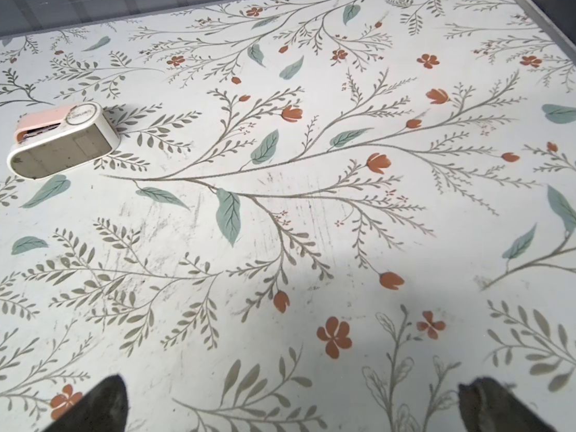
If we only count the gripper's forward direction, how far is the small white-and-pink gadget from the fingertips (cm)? It's 15.5 cm.
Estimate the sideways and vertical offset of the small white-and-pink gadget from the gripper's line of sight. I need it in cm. 15.9 cm to the left and 1.7 cm up, roughly.
